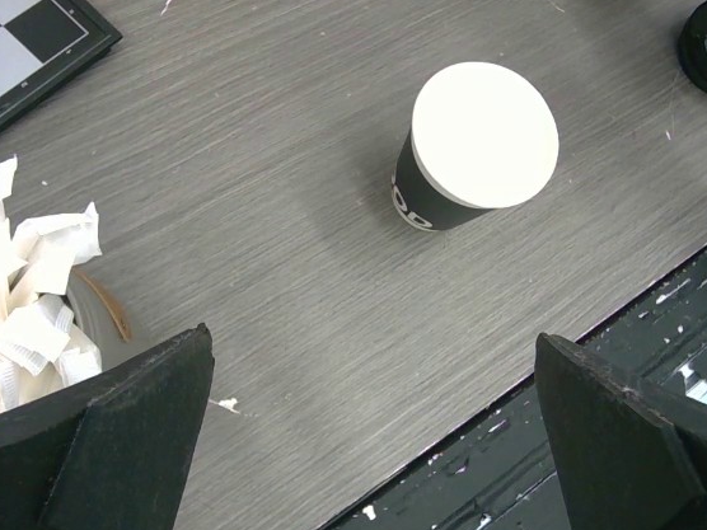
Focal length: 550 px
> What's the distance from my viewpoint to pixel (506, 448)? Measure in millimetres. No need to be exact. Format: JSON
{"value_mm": 387}
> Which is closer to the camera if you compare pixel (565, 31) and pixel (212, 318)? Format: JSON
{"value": "pixel (212, 318)"}
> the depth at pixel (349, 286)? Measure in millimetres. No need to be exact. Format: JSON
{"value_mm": 391}
